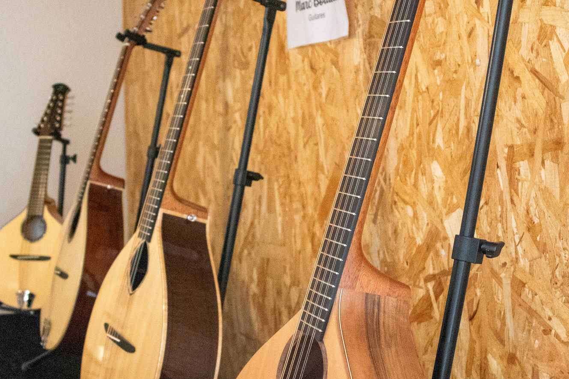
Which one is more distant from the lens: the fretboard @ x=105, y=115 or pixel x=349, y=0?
fretboard @ x=105, y=115

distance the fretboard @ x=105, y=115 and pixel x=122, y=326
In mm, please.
592

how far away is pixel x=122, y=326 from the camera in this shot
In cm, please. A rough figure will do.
123

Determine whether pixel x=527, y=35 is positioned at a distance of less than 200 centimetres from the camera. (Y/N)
Y

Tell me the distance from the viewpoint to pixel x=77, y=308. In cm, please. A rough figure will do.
150

